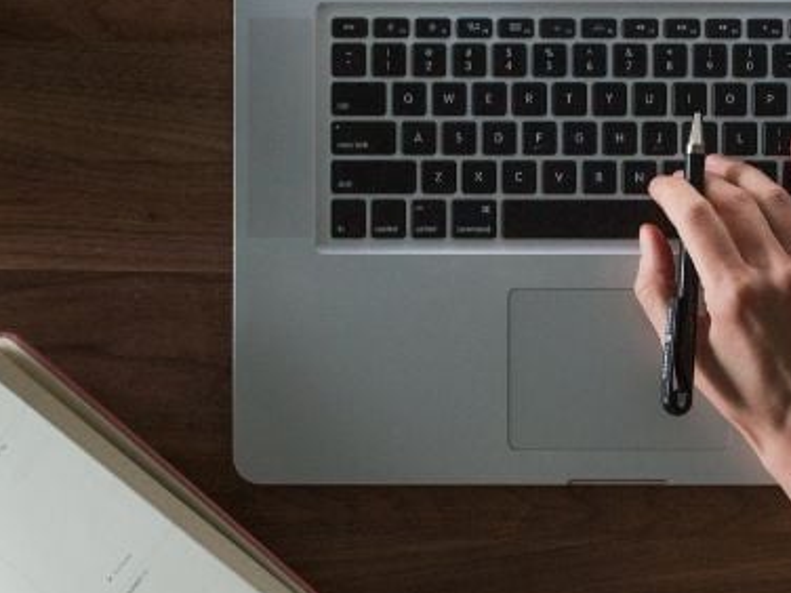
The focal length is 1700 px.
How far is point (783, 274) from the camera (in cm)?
76.0
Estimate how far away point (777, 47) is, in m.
0.81
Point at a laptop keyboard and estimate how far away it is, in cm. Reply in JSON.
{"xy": [604, 114], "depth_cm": 81.0}
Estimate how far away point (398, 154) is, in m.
0.81
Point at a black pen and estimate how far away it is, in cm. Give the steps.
Location: (684, 303)
Endpoints: (676, 415), (699, 114)
Apparent size = sqrt((699 - 676)^2 + (415 - 114)^2) = 302 px
Actual size ≈ 13.4 cm
Depth = focal length * actual size / apparent size = 1700 * 13.4 / 302 = 75.4 cm
